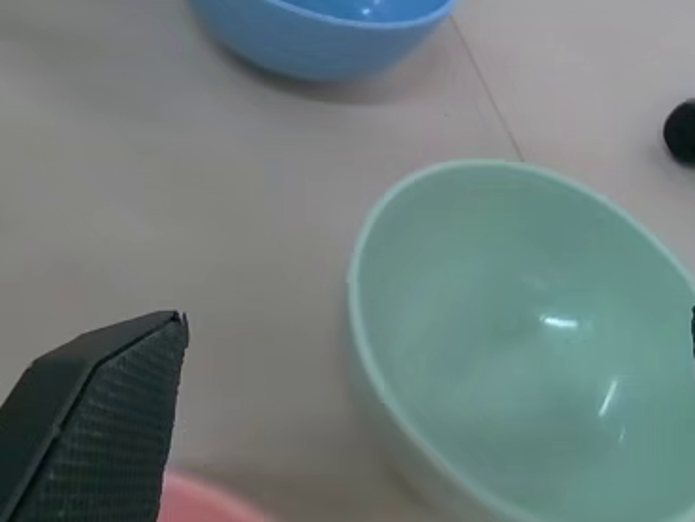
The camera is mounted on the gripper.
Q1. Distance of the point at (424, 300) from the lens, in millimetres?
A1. 274mm

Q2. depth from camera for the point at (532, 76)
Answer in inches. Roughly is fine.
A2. 16in

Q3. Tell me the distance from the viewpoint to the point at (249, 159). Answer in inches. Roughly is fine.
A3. 11in

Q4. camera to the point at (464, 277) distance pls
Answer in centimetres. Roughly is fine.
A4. 28cm

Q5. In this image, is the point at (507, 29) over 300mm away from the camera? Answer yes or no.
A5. Yes

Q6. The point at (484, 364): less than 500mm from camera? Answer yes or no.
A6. Yes

